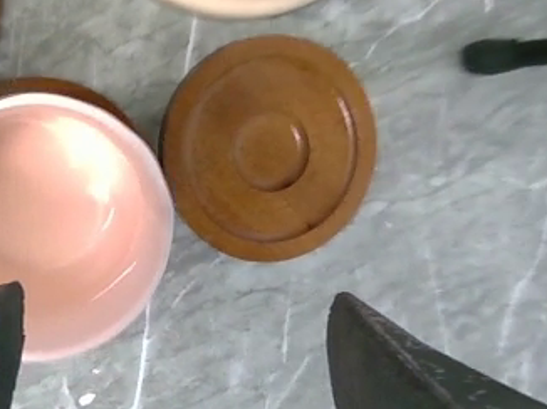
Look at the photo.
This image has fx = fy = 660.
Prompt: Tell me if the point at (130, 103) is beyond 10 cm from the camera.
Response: yes

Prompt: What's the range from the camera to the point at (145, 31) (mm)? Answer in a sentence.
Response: The camera is separated from the point at (145, 31) by 298 mm.

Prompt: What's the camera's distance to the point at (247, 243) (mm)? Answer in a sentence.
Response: The camera sees the point at (247, 243) at a depth of 323 mm.

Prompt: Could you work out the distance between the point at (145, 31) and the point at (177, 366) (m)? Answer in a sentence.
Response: Measured point to point, the point at (145, 31) and the point at (177, 366) are 0.17 m apart.

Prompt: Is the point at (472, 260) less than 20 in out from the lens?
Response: yes

